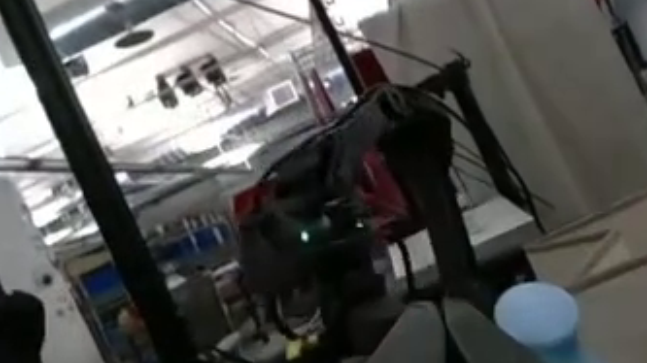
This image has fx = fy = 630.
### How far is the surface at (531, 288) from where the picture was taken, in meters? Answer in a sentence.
The surface at (531, 288) has a depth from the camera of 0.372m.

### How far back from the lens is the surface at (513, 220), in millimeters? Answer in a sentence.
The surface at (513, 220) lies at roughly 1259mm from the camera.

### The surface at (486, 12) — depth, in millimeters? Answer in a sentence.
The estimated depth of the surface at (486, 12) from the camera is 2350mm.

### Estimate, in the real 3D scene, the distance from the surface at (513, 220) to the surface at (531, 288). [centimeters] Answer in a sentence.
The surface at (513, 220) and the surface at (531, 288) are 92.6cm apart.

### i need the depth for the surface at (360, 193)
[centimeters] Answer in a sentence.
The distance between the lens and the surface at (360, 193) is 61.3cm.

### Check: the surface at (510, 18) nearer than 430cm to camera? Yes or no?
yes

